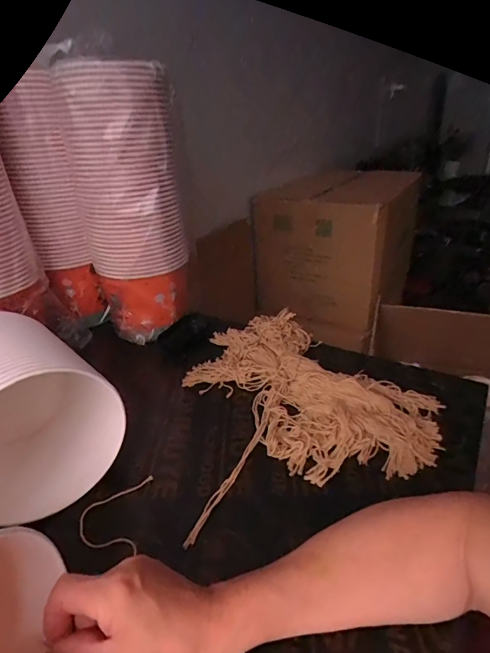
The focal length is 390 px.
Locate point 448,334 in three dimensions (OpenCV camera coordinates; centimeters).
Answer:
(56.6, 2.2, 109.2)

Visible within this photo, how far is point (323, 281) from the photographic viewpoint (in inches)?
52.14

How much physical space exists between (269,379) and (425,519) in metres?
0.300

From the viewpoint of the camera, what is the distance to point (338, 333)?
1.504 m

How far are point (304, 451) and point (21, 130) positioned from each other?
24.63 inches

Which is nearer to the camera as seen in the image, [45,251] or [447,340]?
[45,251]

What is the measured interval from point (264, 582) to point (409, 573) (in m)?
0.107

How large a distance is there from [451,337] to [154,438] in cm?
92.1

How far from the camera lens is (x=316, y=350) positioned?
668mm

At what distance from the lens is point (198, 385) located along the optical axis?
1.937 feet

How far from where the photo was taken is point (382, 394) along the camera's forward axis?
1.694 feet

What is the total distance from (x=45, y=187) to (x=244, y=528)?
0.602 metres

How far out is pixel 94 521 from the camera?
40.4cm

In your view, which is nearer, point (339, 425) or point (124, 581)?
point (124, 581)

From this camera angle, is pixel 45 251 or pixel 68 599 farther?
pixel 45 251

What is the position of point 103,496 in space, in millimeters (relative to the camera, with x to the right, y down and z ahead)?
(-154, 186, 428)

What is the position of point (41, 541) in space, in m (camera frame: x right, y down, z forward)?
(-0.144, 0.153, 0.279)

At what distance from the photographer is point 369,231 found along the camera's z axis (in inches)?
41.28

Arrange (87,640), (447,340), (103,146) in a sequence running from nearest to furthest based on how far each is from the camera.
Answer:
(87,640) < (103,146) < (447,340)

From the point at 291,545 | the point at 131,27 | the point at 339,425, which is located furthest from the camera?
the point at 131,27

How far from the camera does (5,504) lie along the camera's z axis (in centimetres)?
39.9

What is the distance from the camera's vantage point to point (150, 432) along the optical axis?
0.516m

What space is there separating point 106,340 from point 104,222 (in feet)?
0.709
